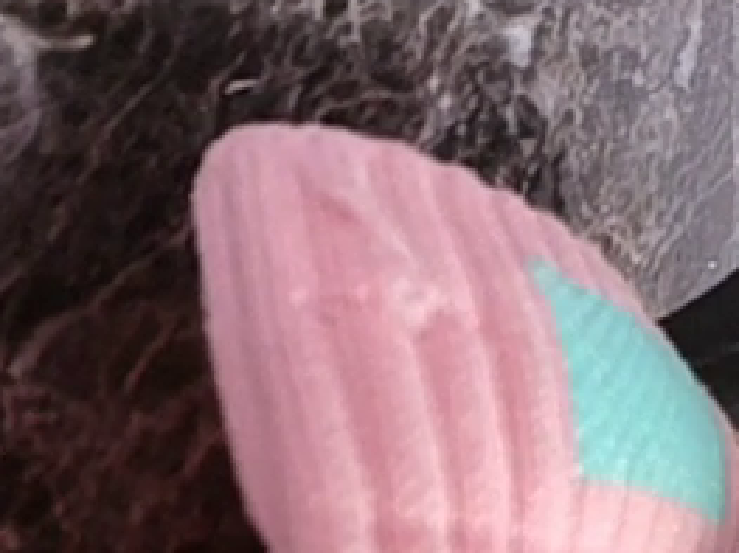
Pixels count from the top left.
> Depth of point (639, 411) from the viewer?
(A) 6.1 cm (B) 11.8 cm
A
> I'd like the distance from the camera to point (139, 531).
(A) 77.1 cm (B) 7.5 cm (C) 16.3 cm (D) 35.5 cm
B
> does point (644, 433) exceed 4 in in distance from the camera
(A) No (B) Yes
A
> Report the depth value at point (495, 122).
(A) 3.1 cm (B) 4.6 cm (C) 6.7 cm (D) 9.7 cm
D
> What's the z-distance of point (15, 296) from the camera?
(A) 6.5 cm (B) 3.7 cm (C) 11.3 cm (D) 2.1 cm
A
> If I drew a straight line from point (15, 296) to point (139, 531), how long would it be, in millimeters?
23 mm
